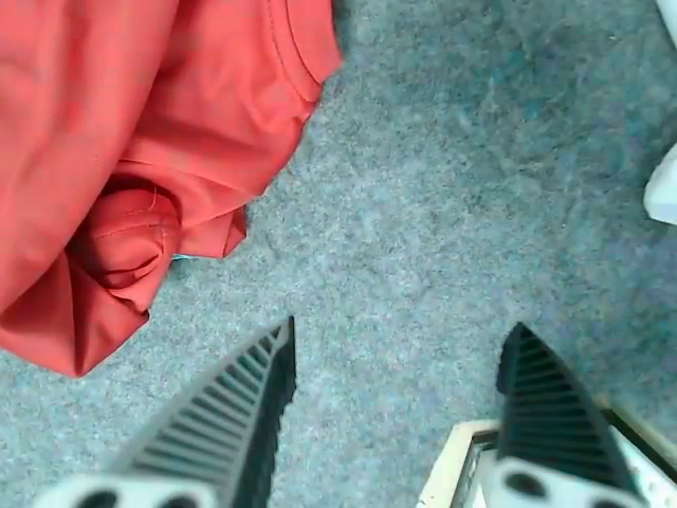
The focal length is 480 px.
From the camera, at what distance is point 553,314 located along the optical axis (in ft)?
0.702

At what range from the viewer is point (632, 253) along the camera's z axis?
0.206 meters

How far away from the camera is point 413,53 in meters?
0.185

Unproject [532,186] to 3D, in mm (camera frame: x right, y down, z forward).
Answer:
(84, -26, 200)

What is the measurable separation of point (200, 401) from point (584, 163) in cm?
17.7

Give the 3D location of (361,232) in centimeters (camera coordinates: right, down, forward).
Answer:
(1.4, -0.8, 21.0)

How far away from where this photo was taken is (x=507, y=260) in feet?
0.685

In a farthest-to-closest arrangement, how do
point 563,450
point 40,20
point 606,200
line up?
point 606,200 → point 40,20 → point 563,450

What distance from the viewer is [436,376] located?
227 mm

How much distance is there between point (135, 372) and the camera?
24.2 cm

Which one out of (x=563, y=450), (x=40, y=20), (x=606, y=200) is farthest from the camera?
(x=606, y=200)

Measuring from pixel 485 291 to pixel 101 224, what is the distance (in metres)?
0.157

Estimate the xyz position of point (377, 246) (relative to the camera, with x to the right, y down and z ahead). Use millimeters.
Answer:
(21, -2, 212)

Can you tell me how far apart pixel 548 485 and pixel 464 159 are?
0.147 metres

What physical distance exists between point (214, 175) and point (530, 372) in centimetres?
11.3

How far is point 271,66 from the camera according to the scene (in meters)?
0.164

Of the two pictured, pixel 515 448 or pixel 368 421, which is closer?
pixel 515 448

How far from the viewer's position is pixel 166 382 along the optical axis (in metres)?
0.243

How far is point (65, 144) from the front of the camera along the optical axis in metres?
0.149

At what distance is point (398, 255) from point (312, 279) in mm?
40

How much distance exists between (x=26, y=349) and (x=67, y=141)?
0.232ft

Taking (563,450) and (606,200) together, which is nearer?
(563,450)
